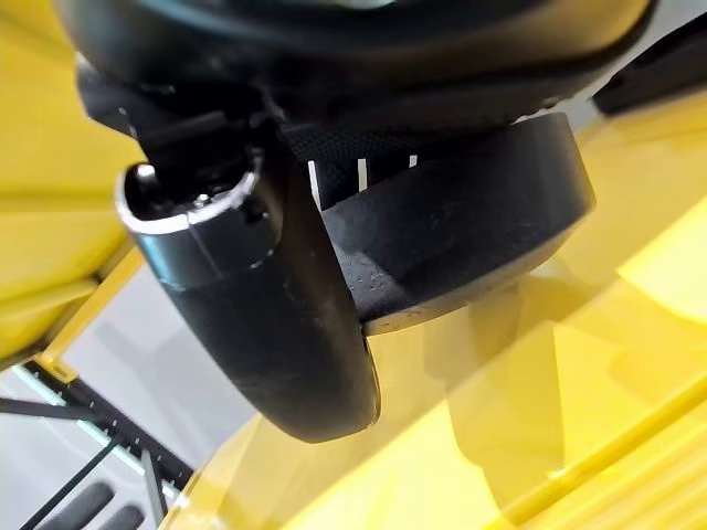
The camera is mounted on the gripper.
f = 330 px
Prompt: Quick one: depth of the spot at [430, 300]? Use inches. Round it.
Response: 3 in.

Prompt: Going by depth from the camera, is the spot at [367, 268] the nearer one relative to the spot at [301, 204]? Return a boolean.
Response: False

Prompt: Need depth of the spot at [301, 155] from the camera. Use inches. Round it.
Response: 3 in.

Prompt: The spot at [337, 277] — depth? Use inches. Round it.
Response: 3 in.

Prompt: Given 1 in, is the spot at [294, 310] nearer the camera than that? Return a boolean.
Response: False

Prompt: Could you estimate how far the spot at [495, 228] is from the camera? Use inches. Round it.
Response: 3 in.

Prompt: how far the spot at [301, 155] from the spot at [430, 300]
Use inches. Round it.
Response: 2 in.

